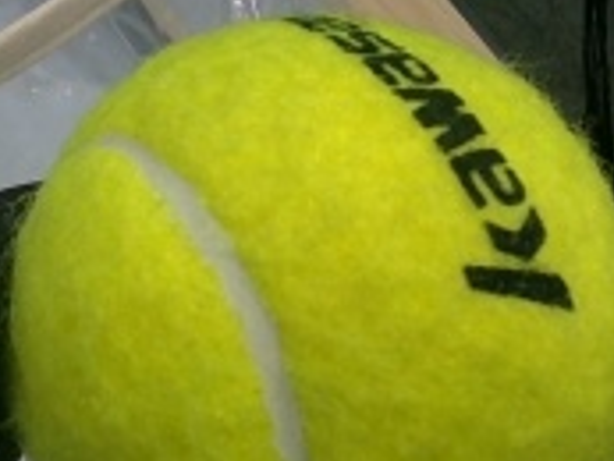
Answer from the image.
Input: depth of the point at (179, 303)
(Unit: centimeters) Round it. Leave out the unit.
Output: 6
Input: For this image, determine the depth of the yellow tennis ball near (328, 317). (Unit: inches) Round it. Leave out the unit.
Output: 2
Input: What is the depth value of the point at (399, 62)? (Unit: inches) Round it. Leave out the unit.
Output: 3
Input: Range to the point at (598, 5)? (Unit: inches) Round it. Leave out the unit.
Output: 61
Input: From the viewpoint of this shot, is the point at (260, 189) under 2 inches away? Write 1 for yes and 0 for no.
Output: 0
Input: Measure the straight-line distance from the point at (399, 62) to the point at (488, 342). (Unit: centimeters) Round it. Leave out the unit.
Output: 3
